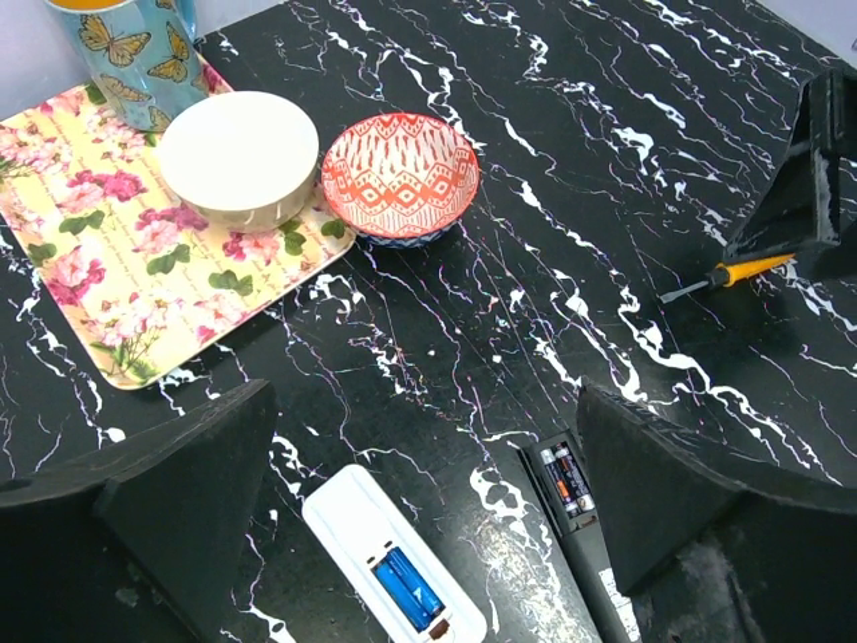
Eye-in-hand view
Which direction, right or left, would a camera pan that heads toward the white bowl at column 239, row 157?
left
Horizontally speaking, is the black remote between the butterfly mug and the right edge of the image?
yes
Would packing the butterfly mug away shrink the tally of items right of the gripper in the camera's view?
no
